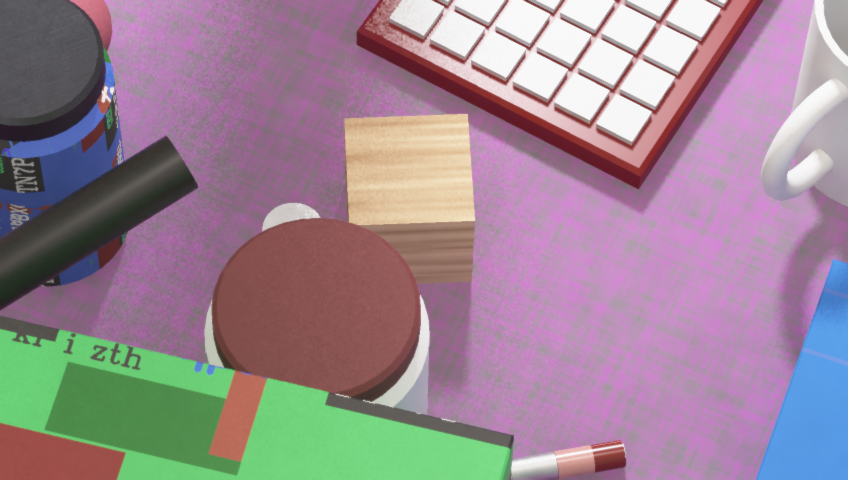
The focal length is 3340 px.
Which of the spot at (290, 406) and the block at pixel (414, 190) is the camera farther from?
The block at pixel (414, 190)
Checking: how far is the battery at pixel (570, 462) from my camera right now?
1.25 m
In this picture, how far from the camera is the mug at pixel (816, 115)?
1.24 m
